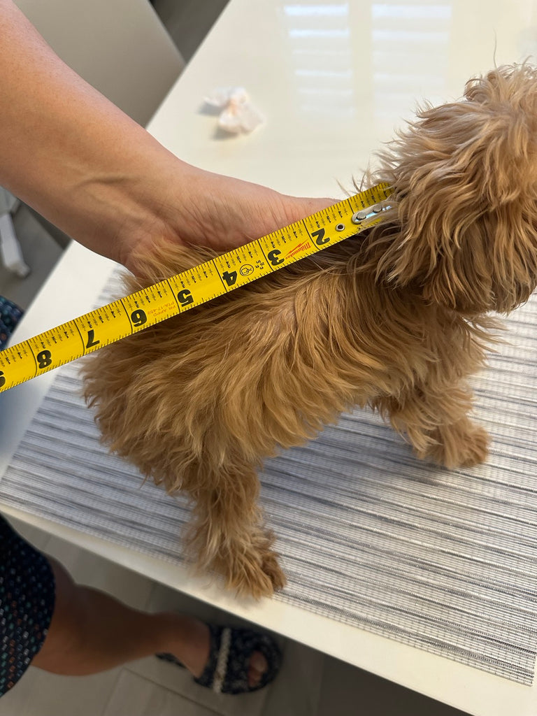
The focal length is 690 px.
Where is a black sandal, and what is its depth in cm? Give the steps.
Location: (234, 660)
Opposite edges: (158, 657), (280, 653)
Apparent span = √((280 − 158)² + (657 − 653)²) = 122 px
True span ≈ 17.0 cm
Distance = focal length × true span / apparent span = 690 × 17.0 / 122 = 96.1 cm
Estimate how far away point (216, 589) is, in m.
0.670
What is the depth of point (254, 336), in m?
0.529
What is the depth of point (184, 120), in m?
0.925
